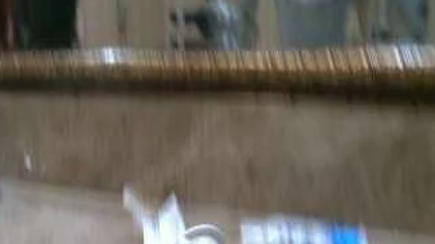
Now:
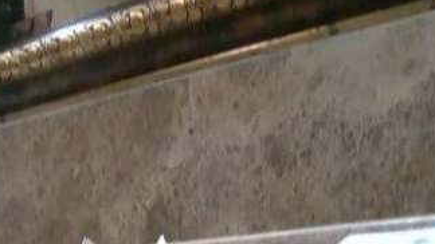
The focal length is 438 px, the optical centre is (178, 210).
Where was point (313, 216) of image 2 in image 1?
[267, 215]
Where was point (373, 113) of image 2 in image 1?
[309, 161]
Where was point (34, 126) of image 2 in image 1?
[99, 109]
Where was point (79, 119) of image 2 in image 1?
[130, 114]
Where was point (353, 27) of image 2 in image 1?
[305, 109]
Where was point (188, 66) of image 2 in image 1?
[205, 101]
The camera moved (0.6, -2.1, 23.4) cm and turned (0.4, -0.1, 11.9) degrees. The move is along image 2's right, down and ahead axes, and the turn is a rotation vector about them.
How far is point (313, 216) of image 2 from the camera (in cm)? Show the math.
Match in image 1: (267, 215)
Lens distortion: small
Without the rotation = (267, 215) rotated by (-0.4, 0.1, -11.9) degrees = (267, 199)
Disparity in x = 267 − 313 = -46 px
Pixels from centre = 267 − 178 = 89 px
Depth = (focal length × move right − pixels from centre × move ahead) / disparity = (438 × 0.6 − 89 × 23.4) / (-46) = (262.8 − 2082.6) / (-46) = -1819.8 / (-46) = 39.6 cm
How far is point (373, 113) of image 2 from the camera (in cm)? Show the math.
Match in image 1: (309, 161)
Lens distortion: small, but non-square pixels can throw off triangulation
Depth ≈ 35.0 cm
